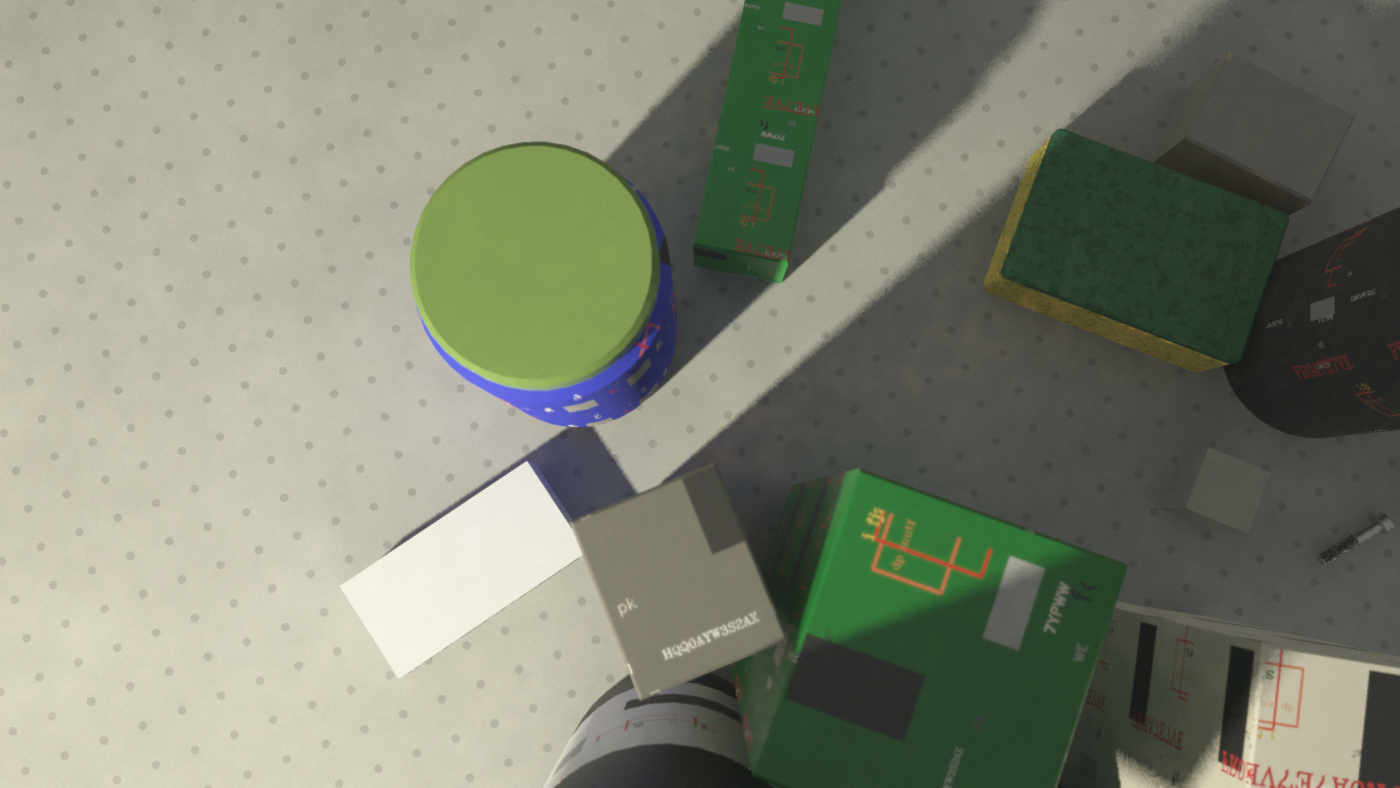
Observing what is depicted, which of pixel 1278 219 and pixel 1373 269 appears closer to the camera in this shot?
pixel 1373 269

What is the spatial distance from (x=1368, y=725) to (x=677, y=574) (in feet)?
0.547

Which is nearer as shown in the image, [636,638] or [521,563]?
[636,638]

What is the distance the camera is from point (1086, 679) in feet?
0.895

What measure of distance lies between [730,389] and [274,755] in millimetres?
233

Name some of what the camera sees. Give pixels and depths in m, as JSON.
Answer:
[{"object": "bolt", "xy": [1357, 538], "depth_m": 0.474}, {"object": "jar", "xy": [547, 283], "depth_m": 0.351}]

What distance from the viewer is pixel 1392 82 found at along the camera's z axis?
498 mm

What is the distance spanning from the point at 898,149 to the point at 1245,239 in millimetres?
139

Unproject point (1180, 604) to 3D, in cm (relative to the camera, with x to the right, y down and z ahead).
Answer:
(19.3, 8.5, 47.7)

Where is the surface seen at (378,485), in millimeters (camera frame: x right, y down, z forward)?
(-130, 37, 482)

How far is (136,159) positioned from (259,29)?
0.244ft

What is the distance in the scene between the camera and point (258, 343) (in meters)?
0.487

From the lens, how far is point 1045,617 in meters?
0.274

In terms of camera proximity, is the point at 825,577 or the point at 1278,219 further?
the point at 1278,219

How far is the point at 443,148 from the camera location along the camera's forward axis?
1.624ft

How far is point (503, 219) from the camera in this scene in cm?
35.3

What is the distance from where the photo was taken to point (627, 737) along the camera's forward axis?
0.336m

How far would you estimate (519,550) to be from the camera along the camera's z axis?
0.457 metres
